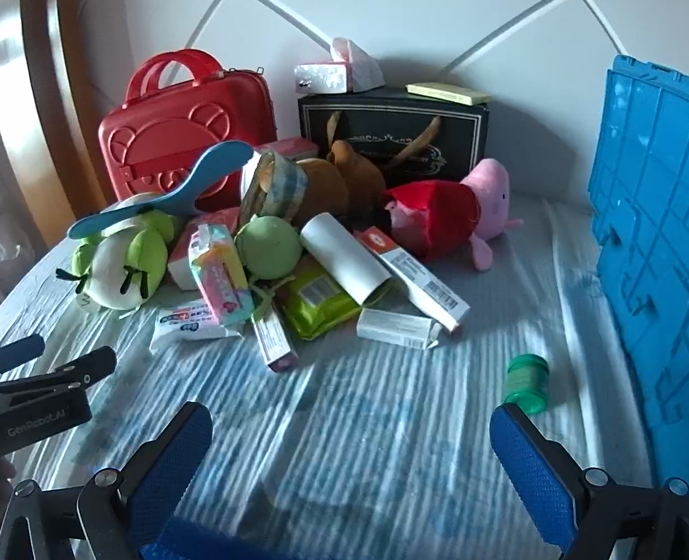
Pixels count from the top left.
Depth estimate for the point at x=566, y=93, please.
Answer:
About 42.9 centimeters
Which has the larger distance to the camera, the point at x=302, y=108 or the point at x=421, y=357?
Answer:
The point at x=302, y=108
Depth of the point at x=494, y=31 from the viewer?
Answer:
About 40.5 centimeters
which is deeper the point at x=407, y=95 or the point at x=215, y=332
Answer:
The point at x=407, y=95
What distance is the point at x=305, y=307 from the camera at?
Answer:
About 34.2 centimeters
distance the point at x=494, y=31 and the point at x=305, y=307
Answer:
About 52.6 centimeters
